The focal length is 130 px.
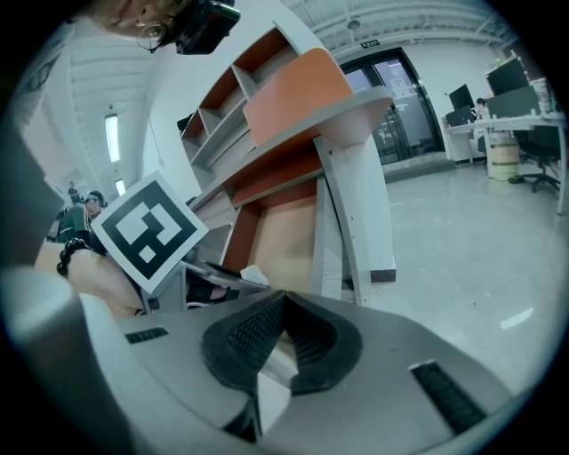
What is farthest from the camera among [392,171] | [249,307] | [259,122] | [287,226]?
[392,171]

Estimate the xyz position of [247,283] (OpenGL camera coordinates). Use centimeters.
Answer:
(-4.3, -6.8, -13.2)

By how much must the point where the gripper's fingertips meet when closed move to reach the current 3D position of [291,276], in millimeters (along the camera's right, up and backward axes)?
(13, -35, -95)

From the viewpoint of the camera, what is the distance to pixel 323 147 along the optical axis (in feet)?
0.505

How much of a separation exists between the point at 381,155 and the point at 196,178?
3260 millimetres

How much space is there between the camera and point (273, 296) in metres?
0.099

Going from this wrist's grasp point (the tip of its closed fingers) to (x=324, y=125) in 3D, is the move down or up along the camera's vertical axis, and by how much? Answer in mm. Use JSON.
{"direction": "up", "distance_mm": 152}

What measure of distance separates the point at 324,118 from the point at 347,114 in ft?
0.081

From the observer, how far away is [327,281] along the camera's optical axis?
0.416ft

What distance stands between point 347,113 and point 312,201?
163mm

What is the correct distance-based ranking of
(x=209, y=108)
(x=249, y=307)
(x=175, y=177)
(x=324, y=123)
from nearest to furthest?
(x=249, y=307), (x=324, y=123), (x=209, y=108), (x=175, y=177)

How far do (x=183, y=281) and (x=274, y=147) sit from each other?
0.497ft

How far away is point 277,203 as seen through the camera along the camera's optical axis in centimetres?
29.0

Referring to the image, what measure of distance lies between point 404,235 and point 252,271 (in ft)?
6.190

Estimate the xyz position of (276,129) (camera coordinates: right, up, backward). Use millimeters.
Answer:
(-14, 121, -154)

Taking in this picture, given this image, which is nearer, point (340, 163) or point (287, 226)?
point (340, 163)

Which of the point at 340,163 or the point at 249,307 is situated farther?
the point at 340,163

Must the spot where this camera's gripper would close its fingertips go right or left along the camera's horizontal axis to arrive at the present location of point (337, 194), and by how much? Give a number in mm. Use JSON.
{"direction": "right", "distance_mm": 74}

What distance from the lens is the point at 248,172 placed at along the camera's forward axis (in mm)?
209

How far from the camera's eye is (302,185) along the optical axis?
8.82 inches

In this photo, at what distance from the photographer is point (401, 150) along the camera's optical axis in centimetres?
207.6

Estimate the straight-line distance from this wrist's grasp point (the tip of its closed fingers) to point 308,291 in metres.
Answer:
0.089

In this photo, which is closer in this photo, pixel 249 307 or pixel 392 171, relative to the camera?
pixel 249 307

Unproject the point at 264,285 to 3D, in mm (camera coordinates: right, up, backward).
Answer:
(-31, -86, -165)

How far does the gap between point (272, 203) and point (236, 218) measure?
8.5 centimetres

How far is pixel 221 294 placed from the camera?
0.108 meters

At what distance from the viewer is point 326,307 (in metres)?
0.079
